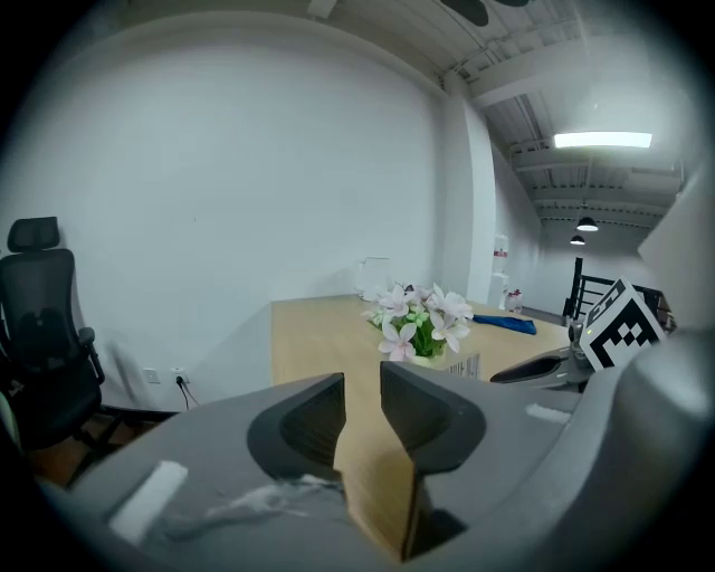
<question>Let me know the depth of the spot at column 325, row 352.
1) 27.6 cm 2) 40.3 cm</question>
<answer>2) 40.3 cm</answer>
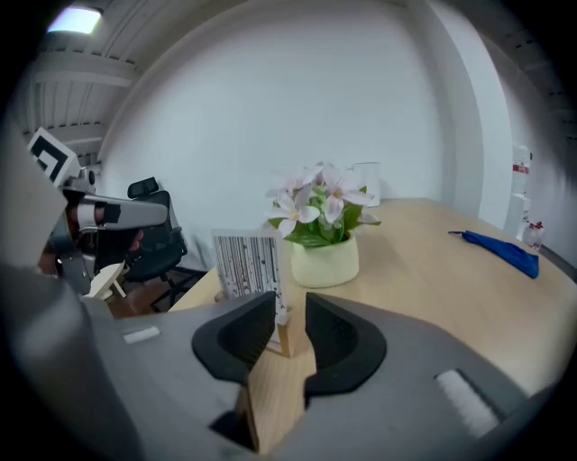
<question>Let me know the depth of the spot at column 363, row 240.
1) 34.6 cm 2) 22.7 cm</question>
<answer>1) 34.6 cm</answer>
